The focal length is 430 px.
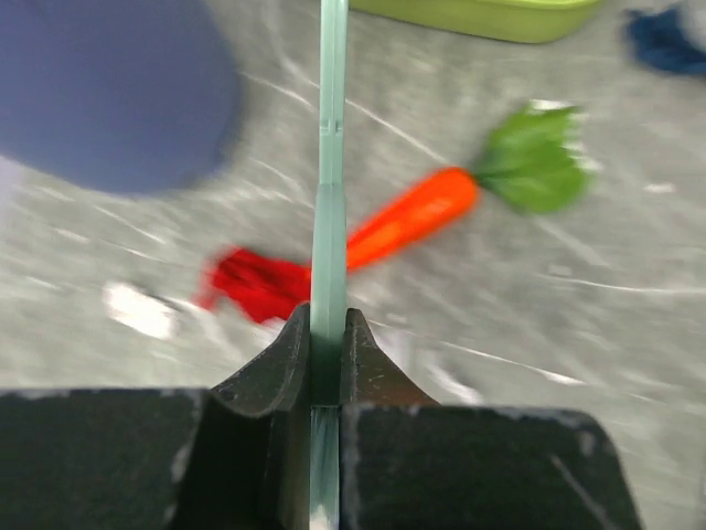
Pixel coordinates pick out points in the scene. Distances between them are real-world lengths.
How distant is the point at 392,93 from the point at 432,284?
0.629 ft

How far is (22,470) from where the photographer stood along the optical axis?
0.03 metres

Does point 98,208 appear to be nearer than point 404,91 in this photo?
No

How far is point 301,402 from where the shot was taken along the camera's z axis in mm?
73

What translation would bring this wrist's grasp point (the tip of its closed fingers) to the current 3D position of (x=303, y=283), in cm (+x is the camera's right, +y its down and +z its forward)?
(-3.5, -0.4, 22.7)

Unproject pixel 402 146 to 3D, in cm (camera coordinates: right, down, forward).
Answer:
(4.8, -11.4, 40.6)

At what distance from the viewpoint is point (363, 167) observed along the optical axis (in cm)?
41.0

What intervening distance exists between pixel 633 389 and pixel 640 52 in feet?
0.94

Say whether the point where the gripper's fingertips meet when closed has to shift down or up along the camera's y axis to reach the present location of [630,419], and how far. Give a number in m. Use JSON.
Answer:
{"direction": "down", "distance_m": 0.098}

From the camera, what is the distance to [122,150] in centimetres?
33.4

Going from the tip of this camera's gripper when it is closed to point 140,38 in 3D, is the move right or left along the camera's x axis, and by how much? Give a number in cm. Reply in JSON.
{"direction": "left", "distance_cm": 13.1}

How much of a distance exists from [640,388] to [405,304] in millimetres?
192

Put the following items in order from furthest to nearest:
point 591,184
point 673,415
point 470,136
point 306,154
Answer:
point 306,154
point 470,136
point 591,184
point 673,415

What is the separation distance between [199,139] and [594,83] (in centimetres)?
35.6

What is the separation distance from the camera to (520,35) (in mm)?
385

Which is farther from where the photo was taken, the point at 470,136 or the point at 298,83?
the point at 298,83

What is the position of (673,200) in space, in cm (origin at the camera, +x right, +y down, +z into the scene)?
(26.4, -5.5, 35.1)

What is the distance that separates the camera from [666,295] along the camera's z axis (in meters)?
0.34

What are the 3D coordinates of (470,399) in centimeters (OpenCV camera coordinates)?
(9.6, 10.6, 34.7)

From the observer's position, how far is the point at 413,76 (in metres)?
0.42

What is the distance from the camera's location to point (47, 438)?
3.2cm

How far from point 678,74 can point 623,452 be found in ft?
1.04

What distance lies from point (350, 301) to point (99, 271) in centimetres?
26.8

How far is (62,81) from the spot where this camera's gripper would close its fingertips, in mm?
236

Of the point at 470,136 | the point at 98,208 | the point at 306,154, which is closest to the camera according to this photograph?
the point at 470,136

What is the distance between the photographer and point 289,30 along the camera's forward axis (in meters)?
0.46
